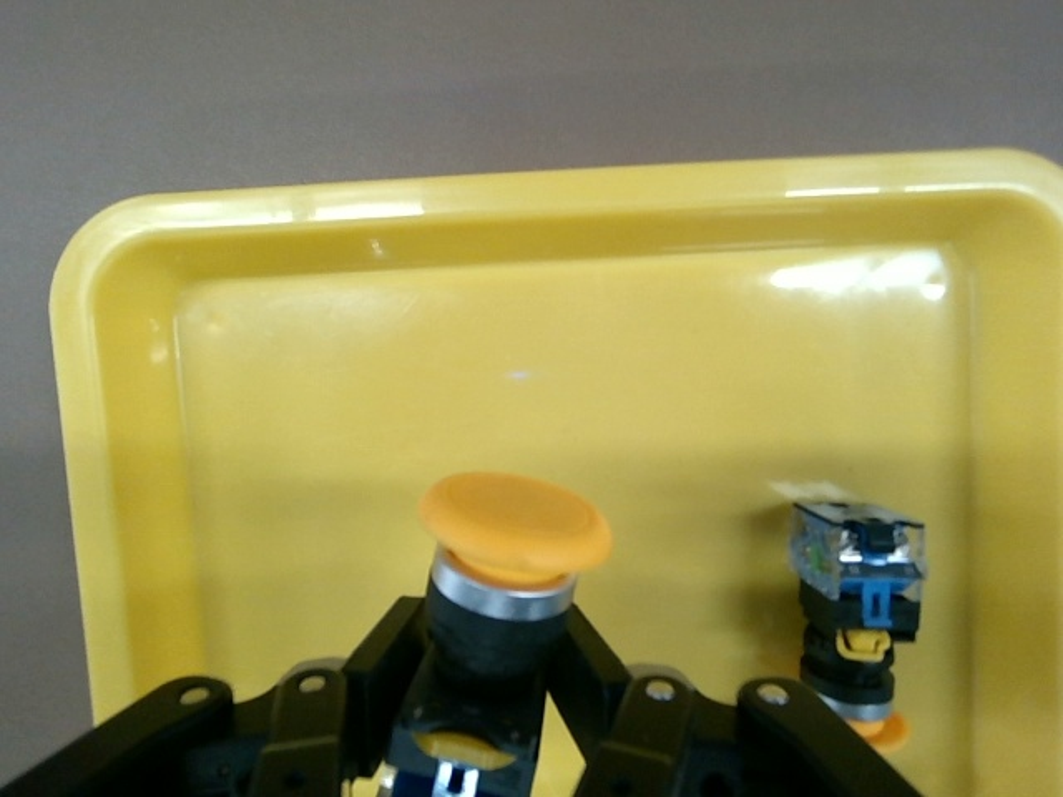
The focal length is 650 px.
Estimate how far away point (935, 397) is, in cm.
22.9
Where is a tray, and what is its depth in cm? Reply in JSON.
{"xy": [688, 344], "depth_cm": 22.7}
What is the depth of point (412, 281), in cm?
22.6
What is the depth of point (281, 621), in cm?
23.5
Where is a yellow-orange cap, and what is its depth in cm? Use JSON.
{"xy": [519, 530], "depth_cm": 12.4}
